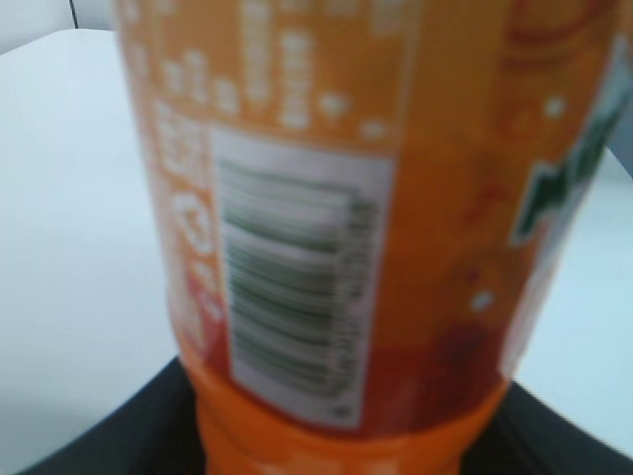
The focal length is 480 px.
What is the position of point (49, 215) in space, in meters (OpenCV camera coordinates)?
(-0.156, -0.005, 0.284)

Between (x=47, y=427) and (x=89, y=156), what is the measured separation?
20.0 centimetres

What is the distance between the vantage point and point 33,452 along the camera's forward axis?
178 millimetres

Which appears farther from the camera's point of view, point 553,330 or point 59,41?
point 59,41

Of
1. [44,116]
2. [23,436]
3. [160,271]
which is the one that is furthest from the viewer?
[44,116]

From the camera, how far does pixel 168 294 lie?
0.247m

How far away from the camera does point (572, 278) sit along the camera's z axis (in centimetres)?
26.1

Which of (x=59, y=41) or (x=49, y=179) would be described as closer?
(x=49, y=179)

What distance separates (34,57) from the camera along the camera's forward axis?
45.5cm

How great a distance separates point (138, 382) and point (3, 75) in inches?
13.73

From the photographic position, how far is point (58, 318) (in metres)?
0.228

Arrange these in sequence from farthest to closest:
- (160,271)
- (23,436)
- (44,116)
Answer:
(44,116) → (160,271) → (23,436)

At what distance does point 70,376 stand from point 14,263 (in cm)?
8.2

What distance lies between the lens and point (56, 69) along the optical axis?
44.1 centimetres

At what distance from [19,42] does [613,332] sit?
0.612 m

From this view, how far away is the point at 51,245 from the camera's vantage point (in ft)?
0.868

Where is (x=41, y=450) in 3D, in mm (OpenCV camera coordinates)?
(-102, 83, 179)

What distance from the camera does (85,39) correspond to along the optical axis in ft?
1.661

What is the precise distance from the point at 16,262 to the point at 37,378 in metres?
0.076

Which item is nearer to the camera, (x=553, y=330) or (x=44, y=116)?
(x=553, y=330)

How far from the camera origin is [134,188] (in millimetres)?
314

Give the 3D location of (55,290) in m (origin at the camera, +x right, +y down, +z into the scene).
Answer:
(-0.130, 0.033, 0.241)

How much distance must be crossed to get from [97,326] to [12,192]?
12.6cm
